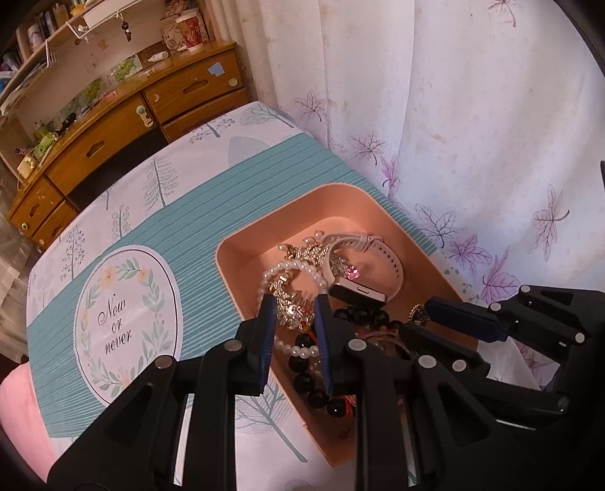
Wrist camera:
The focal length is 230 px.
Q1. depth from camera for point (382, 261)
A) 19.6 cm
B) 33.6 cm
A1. A) 19.6 cm

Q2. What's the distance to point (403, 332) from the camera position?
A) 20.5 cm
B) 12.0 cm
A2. B) 12.0 cm

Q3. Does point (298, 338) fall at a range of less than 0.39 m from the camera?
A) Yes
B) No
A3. A) Yes

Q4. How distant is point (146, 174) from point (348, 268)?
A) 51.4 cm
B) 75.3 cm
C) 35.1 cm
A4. C) 35.1 cm

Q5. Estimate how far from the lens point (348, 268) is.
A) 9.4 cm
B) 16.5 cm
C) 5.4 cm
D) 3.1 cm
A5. B) 16.5 cm

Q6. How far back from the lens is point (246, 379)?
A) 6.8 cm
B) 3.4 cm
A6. A) 6.8 cm

